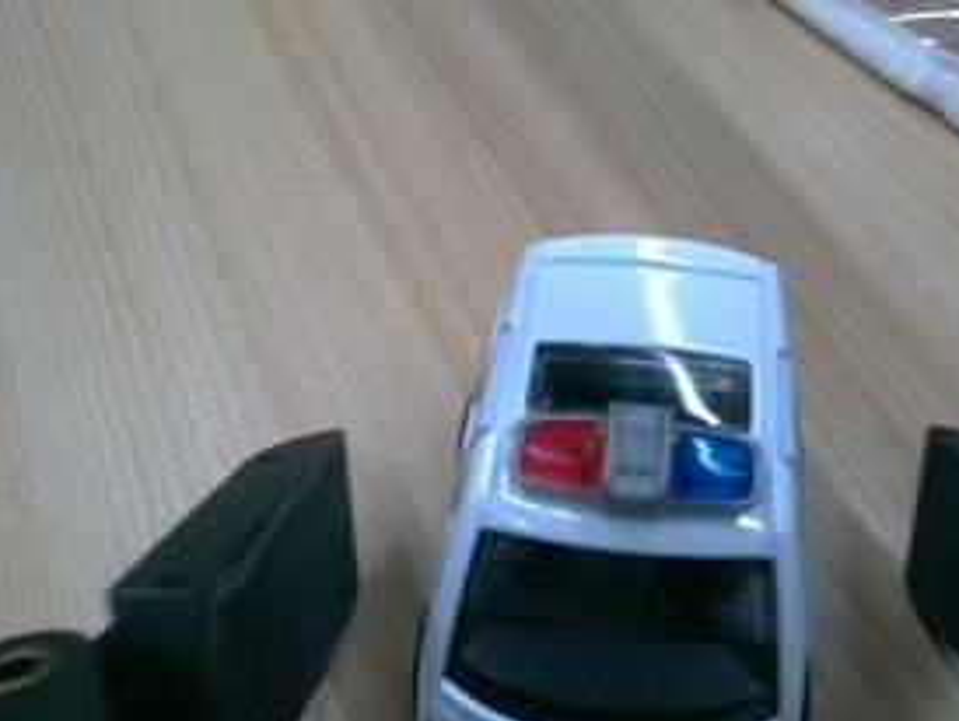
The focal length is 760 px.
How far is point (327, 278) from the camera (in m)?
0.13
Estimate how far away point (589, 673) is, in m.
0.07
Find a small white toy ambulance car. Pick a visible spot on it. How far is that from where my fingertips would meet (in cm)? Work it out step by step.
Where the fingertips would meet: at (626, 464), depth ≈ 11.2 cm
Small white toy ambulance car: at (621, 526), depth ≈ 6.9 cm
Ahead = object depth - fingertip depth = 6.9 - 11.2 = -4.3 cm
Right of the fingertips ≈ -0.4 cm
Down from the fingertips ≈ 0.3 cm
Distance = sqrt(ahead^2 + right^2 + down^2) = sqrt((-4.3)^2 + (-0.4)^2 + 0.3^2) = 4.3 cm
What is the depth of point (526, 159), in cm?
14.5
